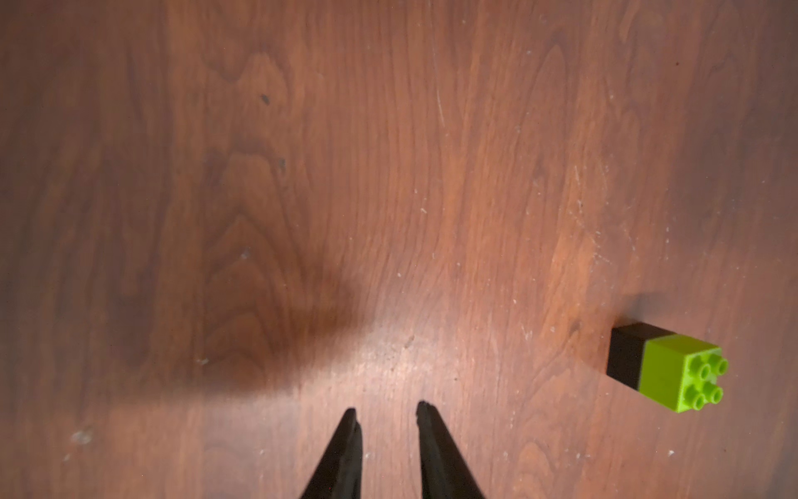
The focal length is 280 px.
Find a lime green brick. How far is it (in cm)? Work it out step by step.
Position in the image: (685, 362)
Edges: (676, 411), (689, 337)
Span in pixels = √((689 − 676)² + (411 − 337)²) = 75 px
Actual span ≈ 4.1 cm
Distance from the camera = focal length × actual span / span in pixels = 280 × 4.1 / 75 = 15.3 cm
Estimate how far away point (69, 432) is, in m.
0.099
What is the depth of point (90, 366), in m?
0.099
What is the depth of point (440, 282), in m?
0.137
